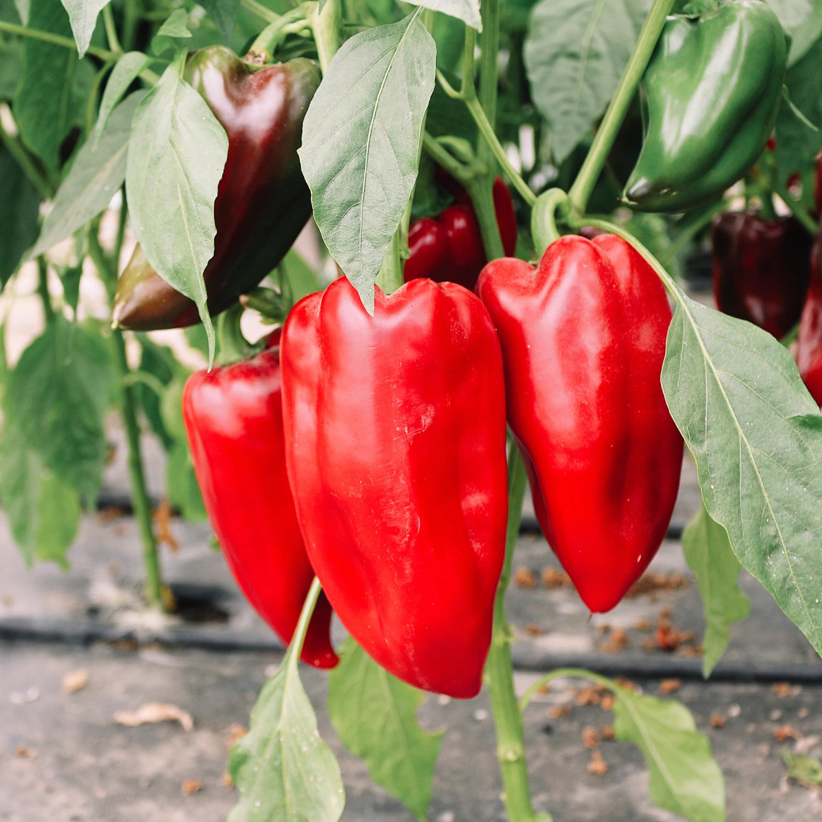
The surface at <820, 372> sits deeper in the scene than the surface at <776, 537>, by 18.7 cm.
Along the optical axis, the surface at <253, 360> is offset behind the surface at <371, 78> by 11.4 cm.
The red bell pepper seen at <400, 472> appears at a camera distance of 50.2 cm.
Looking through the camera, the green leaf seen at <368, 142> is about 47.0 cm away.
